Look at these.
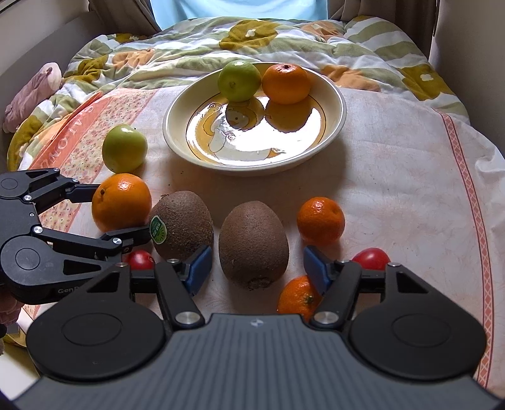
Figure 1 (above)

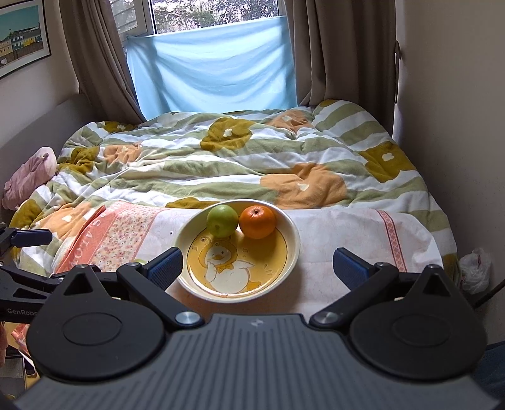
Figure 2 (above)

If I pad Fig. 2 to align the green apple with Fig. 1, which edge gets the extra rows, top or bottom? Bottom
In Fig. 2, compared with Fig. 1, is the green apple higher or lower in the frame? Lower
